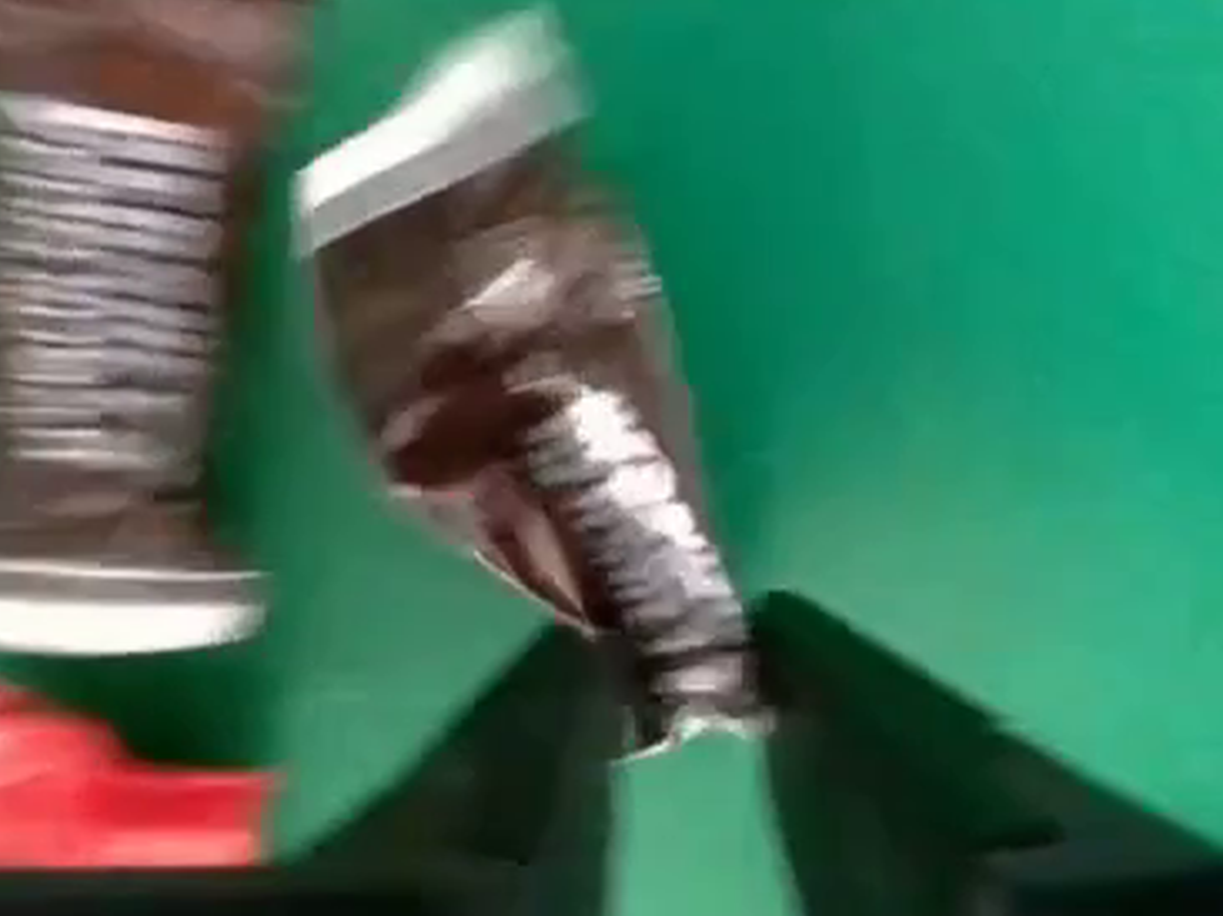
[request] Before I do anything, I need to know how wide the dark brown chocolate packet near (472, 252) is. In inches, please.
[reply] 1.1
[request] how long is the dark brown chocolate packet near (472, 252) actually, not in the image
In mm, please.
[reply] 63
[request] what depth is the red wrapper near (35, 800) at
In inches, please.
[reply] 4.3
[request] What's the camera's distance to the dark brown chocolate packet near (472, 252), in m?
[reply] 0.092
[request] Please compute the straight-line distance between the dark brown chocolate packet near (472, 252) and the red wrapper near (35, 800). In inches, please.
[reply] 2.8
